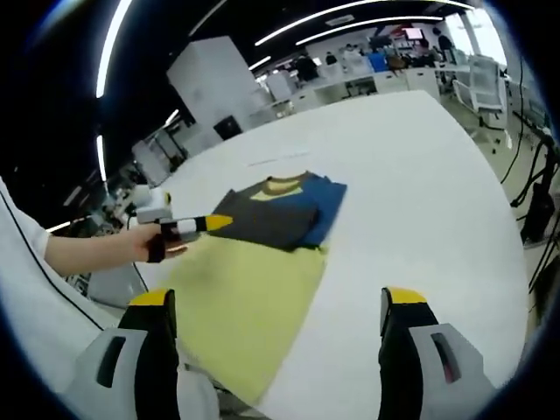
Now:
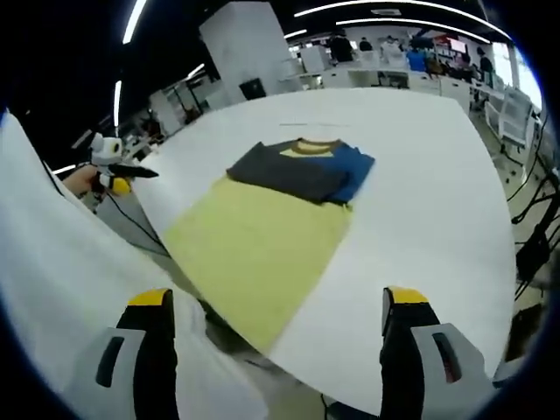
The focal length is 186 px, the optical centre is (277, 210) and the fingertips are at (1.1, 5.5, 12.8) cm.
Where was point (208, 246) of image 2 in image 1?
[194, 309]
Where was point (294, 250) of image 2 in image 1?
[271, 306]
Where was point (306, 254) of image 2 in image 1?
[283, 309]
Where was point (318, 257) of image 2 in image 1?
[297, 307]
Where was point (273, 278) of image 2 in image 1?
[254, 337]
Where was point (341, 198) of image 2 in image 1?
[313, 241]
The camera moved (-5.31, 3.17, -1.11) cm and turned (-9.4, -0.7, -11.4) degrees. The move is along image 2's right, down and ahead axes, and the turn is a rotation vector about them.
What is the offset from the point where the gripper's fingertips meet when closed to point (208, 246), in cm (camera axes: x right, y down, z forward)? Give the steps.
In image 1: (194, 309)
Lens distortion: too large to triangulate
Depth ≈ 32.7 cm
Right of the camera ≈ -12.8 cm
Down from the camera ≈ 6.7 cm
Offset = (right, down, depth) - fingertips = (-12.8, 6.7, 32.7) - (1.1, 5.5, 12.8) = (-13.9, 1.2, 19.9) cm
Between the fingers? no
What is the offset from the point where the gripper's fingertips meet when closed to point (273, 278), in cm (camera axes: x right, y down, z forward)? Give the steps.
In image 1: (254, 337)
Lens distortion: too large to triangulate
Depth ≈ 24.2 cm
Right of the camera ≈ -0.5 cm
Down from the camera ≈ 9.3 cm
Offset = (right, down, depth) - fingertips = (-0.5, 9.3, 24.2) - (1.1, 5.5, 12.8) = (-1.6, 3.8, 11.4) cm
Between the fingers? no
